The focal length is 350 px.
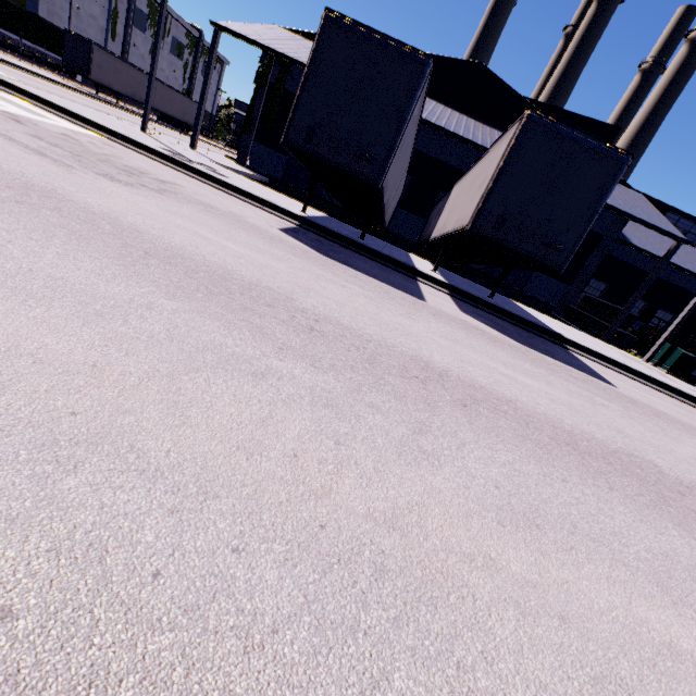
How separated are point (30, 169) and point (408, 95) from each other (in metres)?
7.21

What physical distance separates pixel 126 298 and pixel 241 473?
188cm

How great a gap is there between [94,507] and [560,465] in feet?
11.6

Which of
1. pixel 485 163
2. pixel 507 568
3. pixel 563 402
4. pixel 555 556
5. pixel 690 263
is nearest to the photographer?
pixel 507 568

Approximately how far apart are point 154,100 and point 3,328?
4704cm

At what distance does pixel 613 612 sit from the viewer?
189cm

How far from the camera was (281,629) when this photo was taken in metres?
1.20

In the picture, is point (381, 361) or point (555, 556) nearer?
point (555, 556)

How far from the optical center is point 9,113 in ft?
25.0

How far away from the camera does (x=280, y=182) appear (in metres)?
23.6

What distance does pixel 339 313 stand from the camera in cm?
459

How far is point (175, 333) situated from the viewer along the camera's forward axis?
257cm

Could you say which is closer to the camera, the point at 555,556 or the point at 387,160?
the point at 555,556

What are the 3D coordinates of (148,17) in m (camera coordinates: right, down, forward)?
(-30.97, -51.22, 54.00)

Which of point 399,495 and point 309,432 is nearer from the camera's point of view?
point 399,495

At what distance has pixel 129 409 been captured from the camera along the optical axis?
5.82 feet

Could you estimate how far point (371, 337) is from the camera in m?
4.25

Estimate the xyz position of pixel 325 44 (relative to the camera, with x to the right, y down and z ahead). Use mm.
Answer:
(-495, -6749, 7727)

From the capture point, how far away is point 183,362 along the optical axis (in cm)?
229

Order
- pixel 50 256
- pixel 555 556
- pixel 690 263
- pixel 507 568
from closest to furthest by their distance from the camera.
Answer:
1. pixel 507 568
2. pixel 555 556
3. pixel 50 256
4. pixel 690 263

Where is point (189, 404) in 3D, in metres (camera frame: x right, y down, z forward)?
(-0.90, 0.32, 1.98)

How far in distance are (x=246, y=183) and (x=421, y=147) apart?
13.4 metres

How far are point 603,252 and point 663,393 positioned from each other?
15.1 meters
